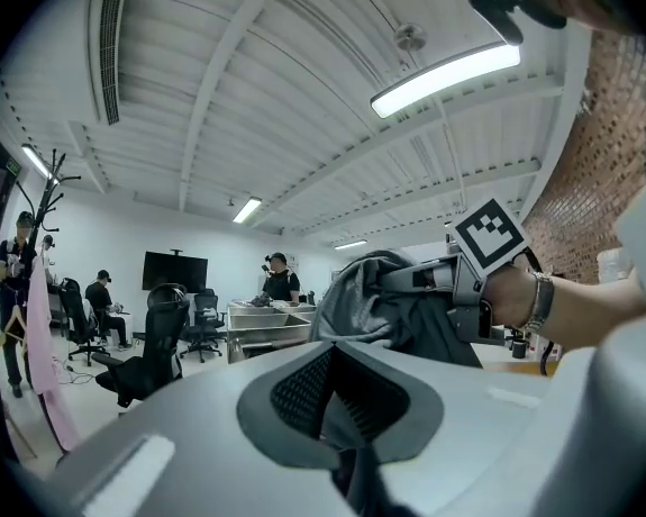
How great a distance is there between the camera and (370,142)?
201.6 cm

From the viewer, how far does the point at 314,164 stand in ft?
8.383

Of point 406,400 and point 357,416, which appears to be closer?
point 406,400

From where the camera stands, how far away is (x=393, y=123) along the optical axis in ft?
5.711

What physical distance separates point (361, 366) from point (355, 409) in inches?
1.32

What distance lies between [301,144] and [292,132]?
0.786 feet

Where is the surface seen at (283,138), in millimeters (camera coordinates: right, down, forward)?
(-552, -1657, 2057)

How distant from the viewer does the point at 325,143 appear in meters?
2.152

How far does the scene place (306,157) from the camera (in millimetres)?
2419

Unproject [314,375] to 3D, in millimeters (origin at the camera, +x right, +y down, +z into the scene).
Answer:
(-5, 64, 81)

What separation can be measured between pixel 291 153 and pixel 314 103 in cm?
86.0

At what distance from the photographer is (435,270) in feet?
0.517

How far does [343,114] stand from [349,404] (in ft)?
8.037

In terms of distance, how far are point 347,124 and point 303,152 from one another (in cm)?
77.1

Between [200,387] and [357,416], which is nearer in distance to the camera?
[200,387]

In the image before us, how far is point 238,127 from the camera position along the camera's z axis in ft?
5.916

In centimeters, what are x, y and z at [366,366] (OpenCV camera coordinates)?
(2.1, 5.3, 7.3)

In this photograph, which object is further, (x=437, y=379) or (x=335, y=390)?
(x=335, y=390)

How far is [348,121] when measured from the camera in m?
1.801

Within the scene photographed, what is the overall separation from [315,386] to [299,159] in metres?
2.880

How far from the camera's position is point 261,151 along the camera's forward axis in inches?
87.88
